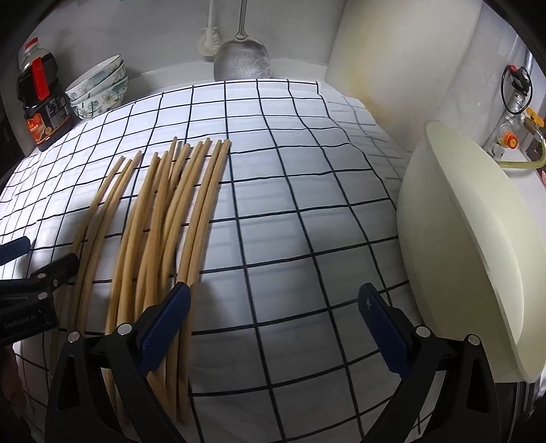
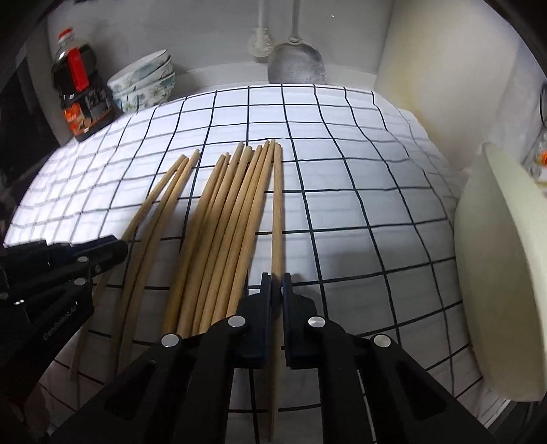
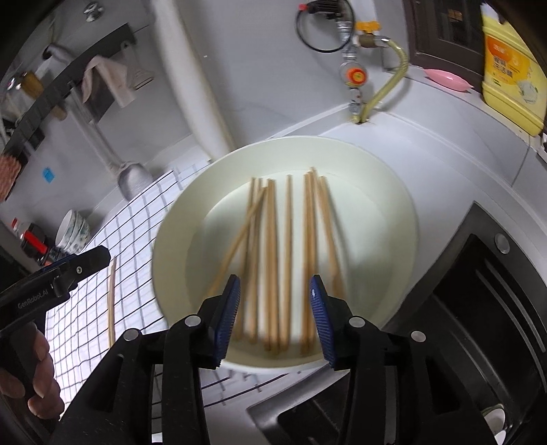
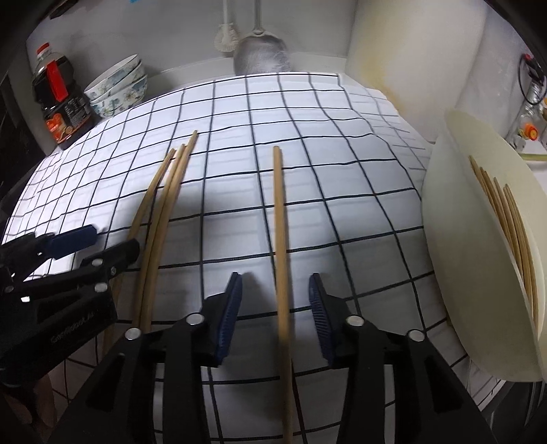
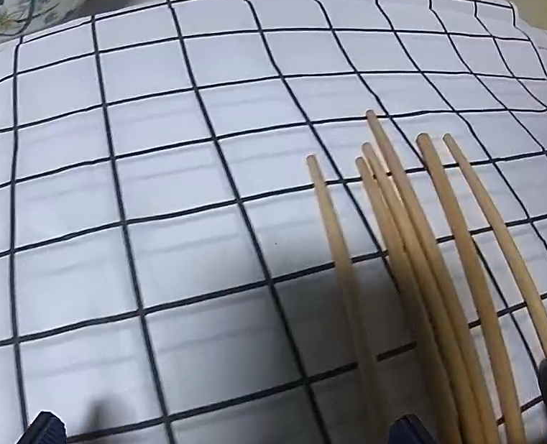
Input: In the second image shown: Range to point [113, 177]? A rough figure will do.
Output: 18 cm
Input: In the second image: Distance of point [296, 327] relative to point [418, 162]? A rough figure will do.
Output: 24 cm
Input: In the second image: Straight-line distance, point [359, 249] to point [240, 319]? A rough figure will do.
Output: 10 cm
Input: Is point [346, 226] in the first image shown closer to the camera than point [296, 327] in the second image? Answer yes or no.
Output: no
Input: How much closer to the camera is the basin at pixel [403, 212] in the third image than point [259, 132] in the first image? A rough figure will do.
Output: 3 cm
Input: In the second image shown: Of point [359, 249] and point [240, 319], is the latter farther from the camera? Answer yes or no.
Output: no
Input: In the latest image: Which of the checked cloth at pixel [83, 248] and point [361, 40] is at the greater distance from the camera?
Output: point [361, 40]
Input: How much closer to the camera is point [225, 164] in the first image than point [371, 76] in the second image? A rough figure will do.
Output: 14 cm
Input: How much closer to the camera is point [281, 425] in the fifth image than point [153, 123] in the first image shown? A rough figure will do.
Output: 8 cm
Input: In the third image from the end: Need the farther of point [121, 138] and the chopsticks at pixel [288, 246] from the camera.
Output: point [121, 138]
